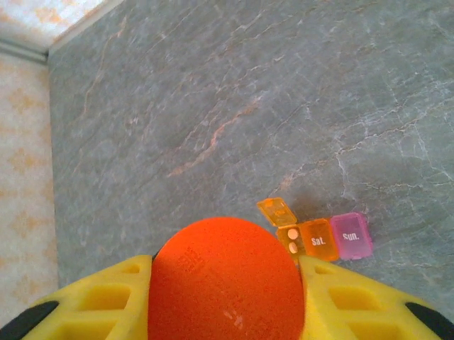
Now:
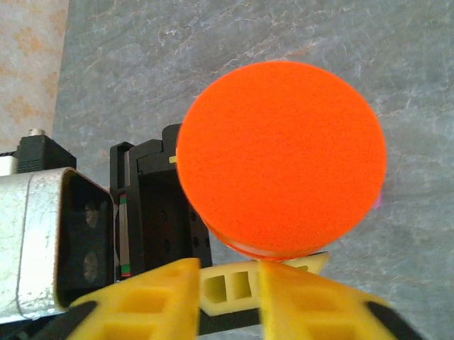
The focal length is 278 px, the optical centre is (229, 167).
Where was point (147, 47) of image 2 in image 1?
[118, 139]
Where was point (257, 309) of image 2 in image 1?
moved
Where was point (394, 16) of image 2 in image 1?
[323, 53]
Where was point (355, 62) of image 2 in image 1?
[302, 105]
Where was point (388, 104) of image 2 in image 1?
[347, 138]
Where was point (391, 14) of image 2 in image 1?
[320, 52]
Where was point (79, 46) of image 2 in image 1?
[64, 153]
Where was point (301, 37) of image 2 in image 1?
[245, 96]
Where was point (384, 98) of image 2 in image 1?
[340, 133]
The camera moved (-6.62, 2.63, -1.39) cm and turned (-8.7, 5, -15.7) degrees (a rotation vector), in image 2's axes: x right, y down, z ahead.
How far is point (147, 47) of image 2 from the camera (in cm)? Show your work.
Same point in image 1: (118, 139)
Lens distortion: small
With the camera's turn undone = (118, 139) rotated by (8.7, -5, 15.7) degrees = (103, 59)
Parallax in x = 103 − 147 = -44 px
Pixels from centre = 103 − 229 = -126 px
Depth = (focal length × move right − pixels from centre × move ahead) ÷ parallax = (278 × (-6.62) − (-126) × (-1.39)) ÷ (-44) = (-1840.36 − 175.14) ÷ (-44) = -2015.5 ÷ (-44) = 45.8 cm
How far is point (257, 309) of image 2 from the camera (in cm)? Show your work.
Same point in image 1: it moved, so can't triangulate
Depth ≈ 11.5 cm
